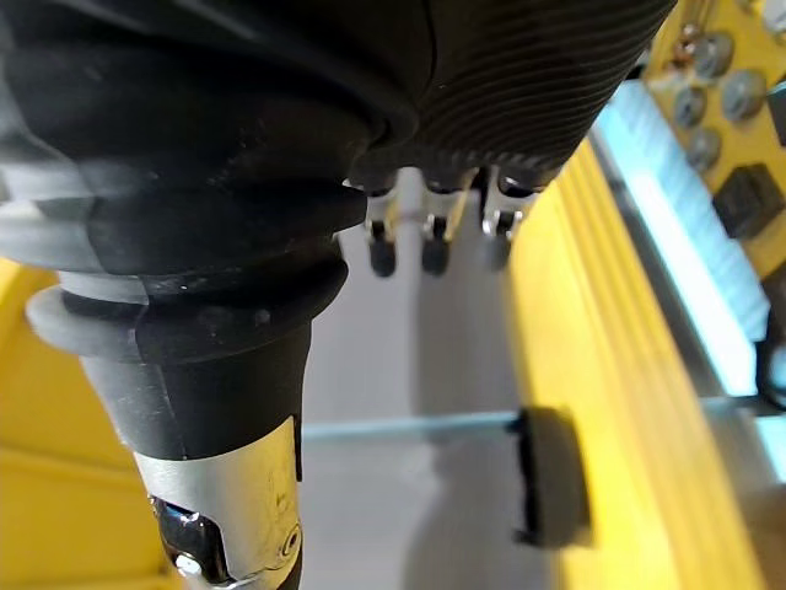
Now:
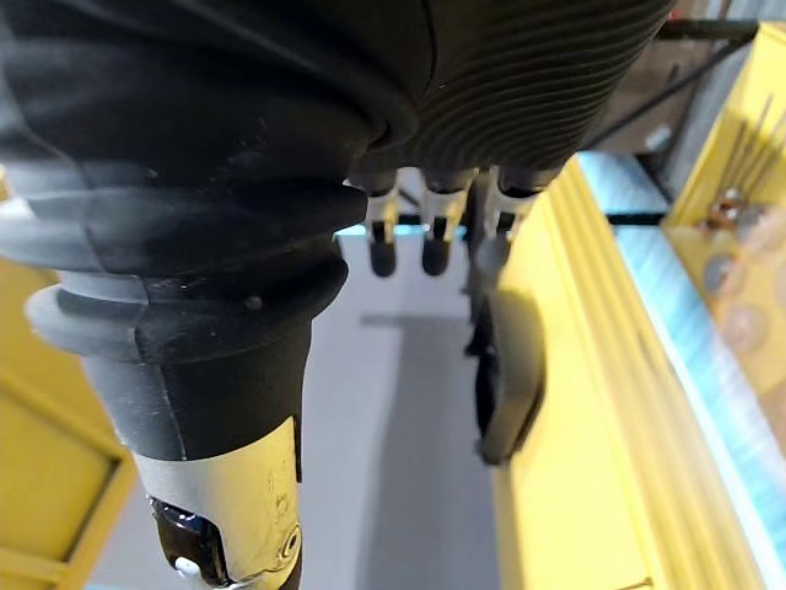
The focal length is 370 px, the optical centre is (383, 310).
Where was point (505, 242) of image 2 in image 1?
on the gripper
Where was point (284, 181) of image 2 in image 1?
on the gripper
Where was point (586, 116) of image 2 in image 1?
on the gripper
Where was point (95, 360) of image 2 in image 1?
on the gripper
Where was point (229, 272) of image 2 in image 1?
on the gripper
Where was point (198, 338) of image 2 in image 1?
on the gripper
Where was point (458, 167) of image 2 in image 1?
on the gripper
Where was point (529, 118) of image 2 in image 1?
on the gripper
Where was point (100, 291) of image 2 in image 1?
on the gripper
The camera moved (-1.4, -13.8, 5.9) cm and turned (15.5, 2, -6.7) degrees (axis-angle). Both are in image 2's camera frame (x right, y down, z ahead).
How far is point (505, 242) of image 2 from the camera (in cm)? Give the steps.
Same point in image 1: it moves with the camera, so can't triangulate
Depth ≈ 16.7 cm
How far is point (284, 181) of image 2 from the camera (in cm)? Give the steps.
Same point in image 1: it moves with the camera, so can't triangulate
Depth ≈ 5.9 cm
